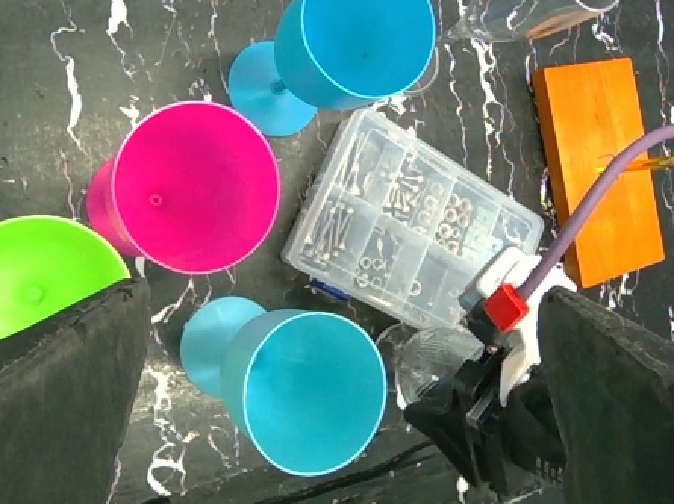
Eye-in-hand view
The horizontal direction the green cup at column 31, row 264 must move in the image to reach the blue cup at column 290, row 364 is right.
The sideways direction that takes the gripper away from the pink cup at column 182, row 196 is right.
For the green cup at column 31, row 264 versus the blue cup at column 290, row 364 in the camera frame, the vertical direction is up.
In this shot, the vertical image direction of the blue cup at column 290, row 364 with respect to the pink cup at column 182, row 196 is down.
